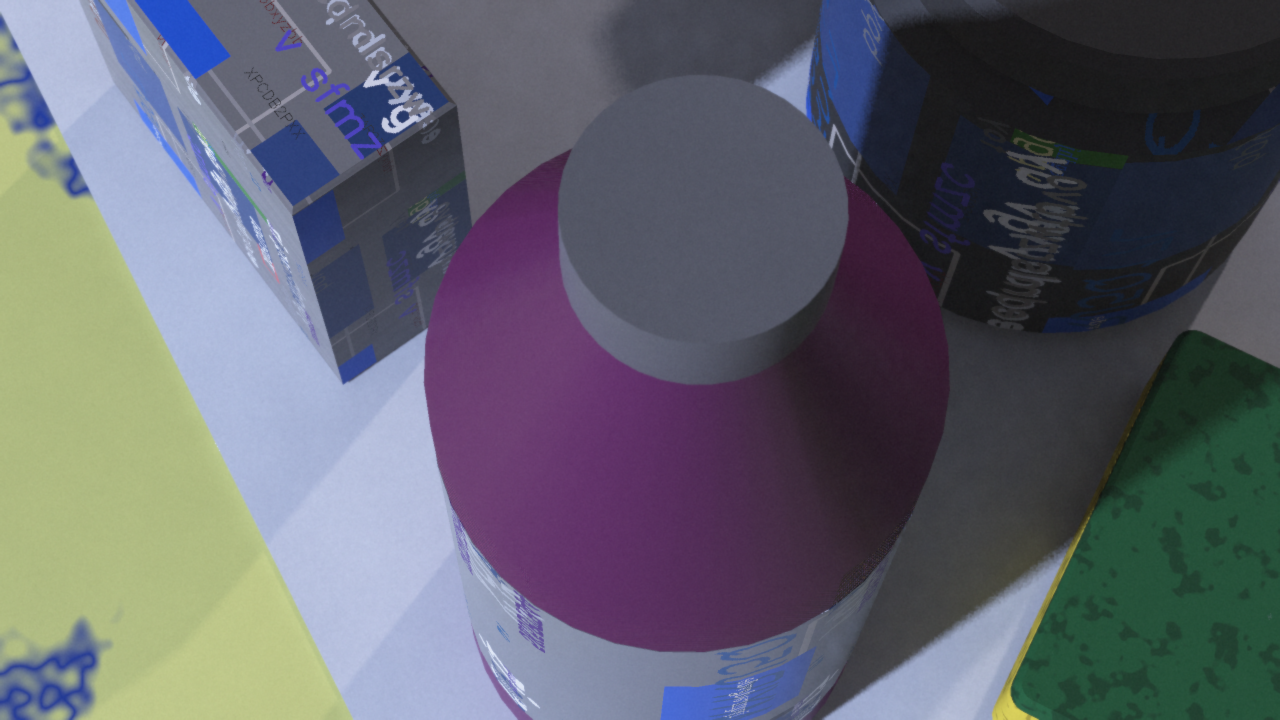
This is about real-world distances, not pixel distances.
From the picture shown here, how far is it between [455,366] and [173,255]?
5.77 inches

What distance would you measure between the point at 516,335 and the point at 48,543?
15.7 cm

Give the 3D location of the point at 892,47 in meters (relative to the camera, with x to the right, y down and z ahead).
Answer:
(0.036, -0.045, 0.362)

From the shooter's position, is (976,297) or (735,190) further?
(976,297)

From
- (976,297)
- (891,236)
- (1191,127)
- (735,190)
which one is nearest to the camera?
(735,190)

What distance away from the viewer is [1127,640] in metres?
0.384

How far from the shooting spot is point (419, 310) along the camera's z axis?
417 millimetres

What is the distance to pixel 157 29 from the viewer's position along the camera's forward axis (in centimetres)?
36.0

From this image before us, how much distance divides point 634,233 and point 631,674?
0.087 meters

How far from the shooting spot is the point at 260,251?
16.04 inches

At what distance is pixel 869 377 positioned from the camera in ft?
0.938

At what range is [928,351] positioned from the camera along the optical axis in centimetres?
30.0

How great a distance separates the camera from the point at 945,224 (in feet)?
1.289

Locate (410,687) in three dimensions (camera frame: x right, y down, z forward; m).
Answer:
(-0.037, 0.053, 0.406)

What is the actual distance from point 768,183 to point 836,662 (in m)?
0.124

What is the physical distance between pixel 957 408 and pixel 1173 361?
1.59 inches

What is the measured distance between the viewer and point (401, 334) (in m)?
0.420

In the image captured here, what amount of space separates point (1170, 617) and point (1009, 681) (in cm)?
2.8

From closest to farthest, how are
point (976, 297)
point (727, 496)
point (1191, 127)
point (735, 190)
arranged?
point (735, 190), point (727, 496), point (1191, 127), point (976, 297)

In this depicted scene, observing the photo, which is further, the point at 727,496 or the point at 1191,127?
the point at 1191,127

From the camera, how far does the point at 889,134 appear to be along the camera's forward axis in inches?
15.07

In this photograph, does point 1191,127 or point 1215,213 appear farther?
point 1215,213

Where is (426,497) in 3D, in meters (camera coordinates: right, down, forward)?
(-0.036, 0.023, 0.417)
